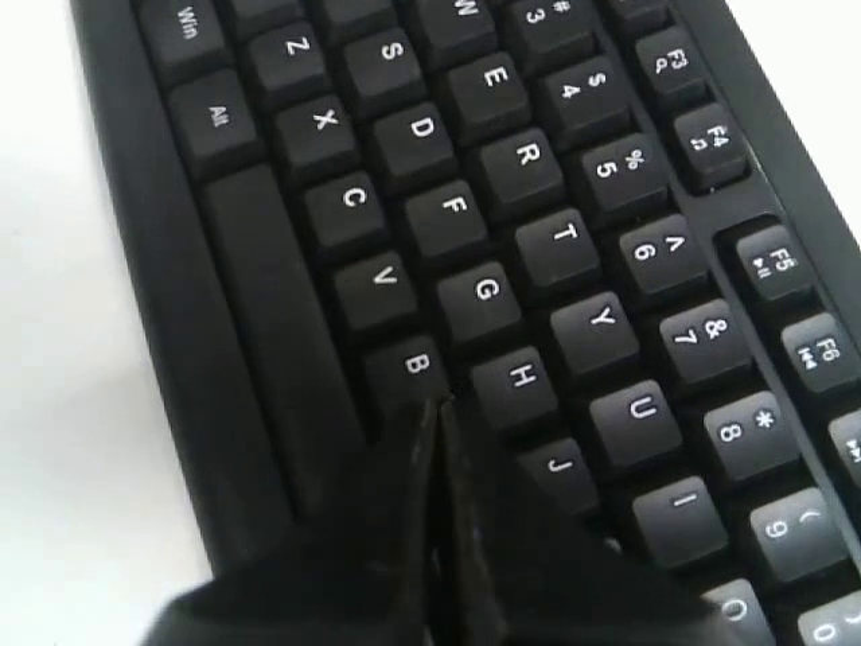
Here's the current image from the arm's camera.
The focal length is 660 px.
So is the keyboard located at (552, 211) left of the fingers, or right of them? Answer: right
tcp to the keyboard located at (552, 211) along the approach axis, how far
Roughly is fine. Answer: 3 centimetres
